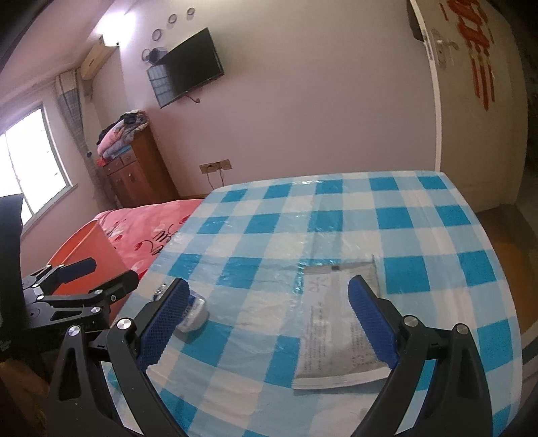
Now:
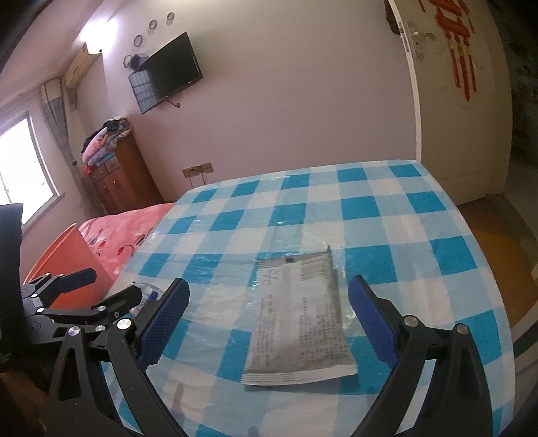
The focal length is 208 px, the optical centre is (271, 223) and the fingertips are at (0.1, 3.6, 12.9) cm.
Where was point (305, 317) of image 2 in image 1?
[355, 324]
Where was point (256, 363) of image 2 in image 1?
[308, 368]
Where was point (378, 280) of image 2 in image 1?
[413, 289]
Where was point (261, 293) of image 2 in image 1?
[310, 301]
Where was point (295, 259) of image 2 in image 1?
[340, 267]
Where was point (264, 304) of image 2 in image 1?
[314, 311]
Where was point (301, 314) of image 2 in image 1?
[351, 321]
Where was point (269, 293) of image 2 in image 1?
[318, 300]
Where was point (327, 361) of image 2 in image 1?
[375, 363]
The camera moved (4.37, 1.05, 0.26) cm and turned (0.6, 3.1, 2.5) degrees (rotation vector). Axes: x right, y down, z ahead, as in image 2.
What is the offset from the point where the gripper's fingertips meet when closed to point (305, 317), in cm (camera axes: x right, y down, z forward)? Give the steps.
In image 1: (355, 324)
Lens distortion: too large to triangulate
Depth by eye ≈ 16.2 cm
Right of the camera ≈ 2.9 cm
Down from the camera ≈ 8.0 cm
Offset = (right, down, depth) - fingertips = (2.9, 8.0, 16.2) - (0.1, 3.6, 12.9) = (2.8, 4.4, 3.3) cm
Is that point where the fingertips would close? no
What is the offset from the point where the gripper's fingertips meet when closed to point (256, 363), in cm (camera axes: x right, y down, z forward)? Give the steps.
In image 1: (308, 368)
Lens distortion: too large to triangulate
Depth by eye ≈ 15.0 cm
Right of the camera ≈ -1.2 cm
Down from the camera ≈ 12.1 cm
Offset = (right, down, depth) - fingertips = (-1.2, 12.1, 15.0) - (0.1, 3.6, 12.9) = (-1.3, 8.5, 2.1) cm
Is that point where the fingertips would close? no
